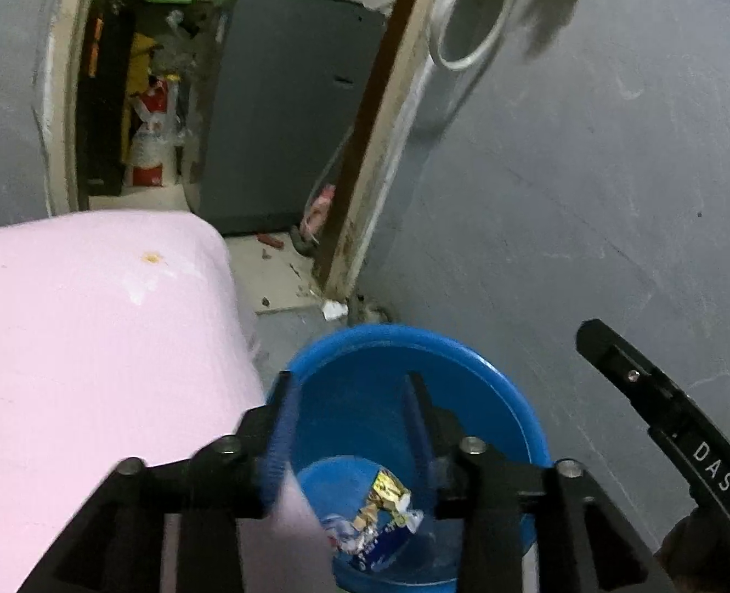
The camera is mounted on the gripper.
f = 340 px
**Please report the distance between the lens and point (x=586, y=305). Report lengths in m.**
The depth is 0.511 m.

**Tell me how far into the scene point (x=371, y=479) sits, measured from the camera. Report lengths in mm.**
About 466 mm from the camera.

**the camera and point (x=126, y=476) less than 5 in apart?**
yes

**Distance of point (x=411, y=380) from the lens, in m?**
Maybe 0.109 m.

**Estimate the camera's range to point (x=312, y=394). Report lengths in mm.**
It's about 319 mm away.

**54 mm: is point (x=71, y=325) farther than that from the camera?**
yes

